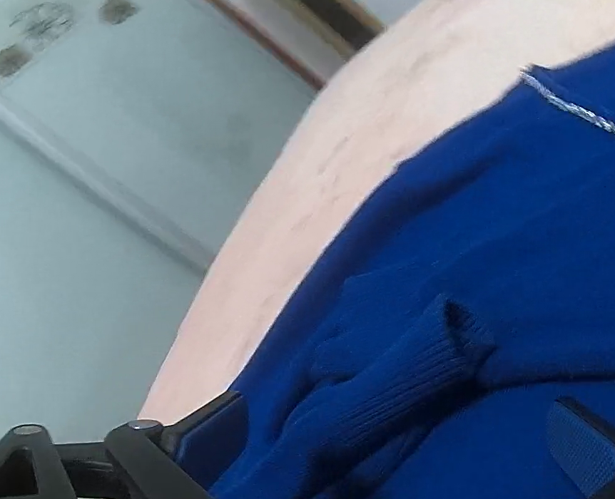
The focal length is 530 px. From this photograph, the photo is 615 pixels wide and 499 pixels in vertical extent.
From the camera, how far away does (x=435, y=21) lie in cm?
55.7

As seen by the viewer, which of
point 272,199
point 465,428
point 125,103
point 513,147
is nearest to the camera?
point 465,428

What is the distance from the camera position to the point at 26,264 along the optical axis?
2.982 feet

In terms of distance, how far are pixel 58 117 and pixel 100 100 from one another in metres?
0.117

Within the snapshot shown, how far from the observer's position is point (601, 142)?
19.7 centimetres

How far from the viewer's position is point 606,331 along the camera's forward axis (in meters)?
0.141

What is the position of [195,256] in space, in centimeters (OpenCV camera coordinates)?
(-23.1, 1.4, 108.1)

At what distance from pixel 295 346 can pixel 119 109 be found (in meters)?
1.022

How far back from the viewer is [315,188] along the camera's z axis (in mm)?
506

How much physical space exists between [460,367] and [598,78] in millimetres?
167

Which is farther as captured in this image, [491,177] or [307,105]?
[307,105]

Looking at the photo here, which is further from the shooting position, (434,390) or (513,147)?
(513,147)

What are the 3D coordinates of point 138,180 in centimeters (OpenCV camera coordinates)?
(-36.9, -14.9, 110.8)

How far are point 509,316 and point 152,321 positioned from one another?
3.020ft

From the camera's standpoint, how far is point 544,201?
0.670 ft

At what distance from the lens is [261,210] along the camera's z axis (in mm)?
625

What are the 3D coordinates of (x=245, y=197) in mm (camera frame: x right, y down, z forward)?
(-147, -122, 1251)

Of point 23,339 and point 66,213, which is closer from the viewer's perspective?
point 23,339

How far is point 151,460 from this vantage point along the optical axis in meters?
0.083

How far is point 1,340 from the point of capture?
0.824m

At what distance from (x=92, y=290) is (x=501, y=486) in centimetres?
96.0

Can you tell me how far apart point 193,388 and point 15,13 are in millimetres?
1128

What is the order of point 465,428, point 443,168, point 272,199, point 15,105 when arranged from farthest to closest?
point 15,105
point 272,199
point 443,168
point 465,428
